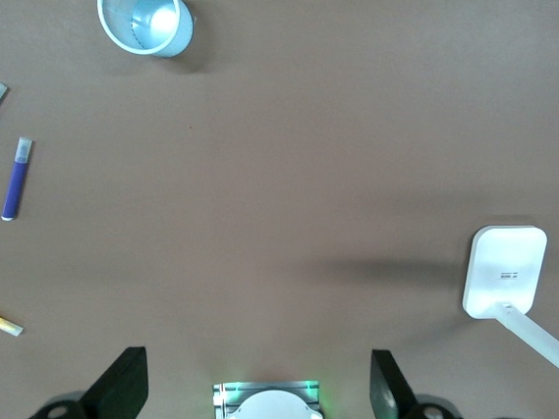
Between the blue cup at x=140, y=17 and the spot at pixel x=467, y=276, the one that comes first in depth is the blue cup at x=140, y=17.
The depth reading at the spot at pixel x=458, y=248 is 628 mm.
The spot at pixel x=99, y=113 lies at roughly 555 mm from the camera.
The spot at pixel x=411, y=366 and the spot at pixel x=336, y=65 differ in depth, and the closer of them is the spot at pixel x=336, y=65.
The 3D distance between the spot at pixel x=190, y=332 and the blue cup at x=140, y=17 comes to 495 mm.
